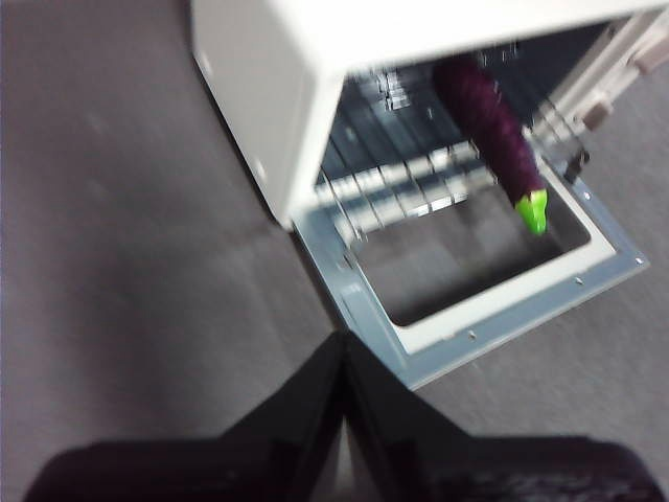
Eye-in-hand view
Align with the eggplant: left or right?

right

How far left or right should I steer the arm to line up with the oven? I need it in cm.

left 5.3 centimetres

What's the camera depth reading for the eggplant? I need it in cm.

37.3 centimetres

